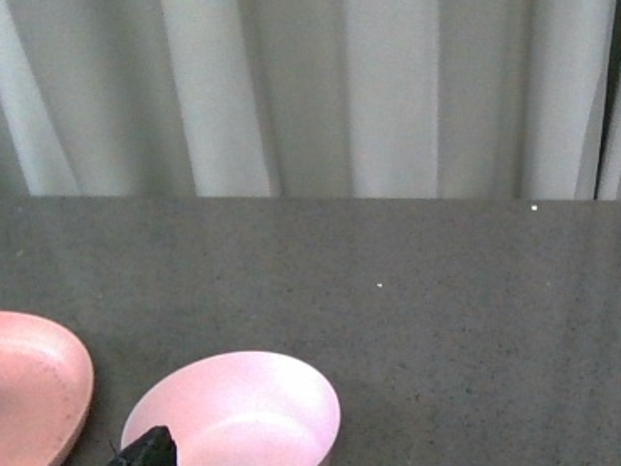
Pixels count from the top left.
**Estimate how far the point at (360, 83) lies from the point at (428, 160) in the physical scene. No need to be exact.**
10 cm

**what's the gap in depth from the point at (524, 438) to the point at (271, 264)
No need to be exact.**
22 cm

**Say how far the point at (271, 264) is from the point at (524, 438). No need to be exact.**
29 cm

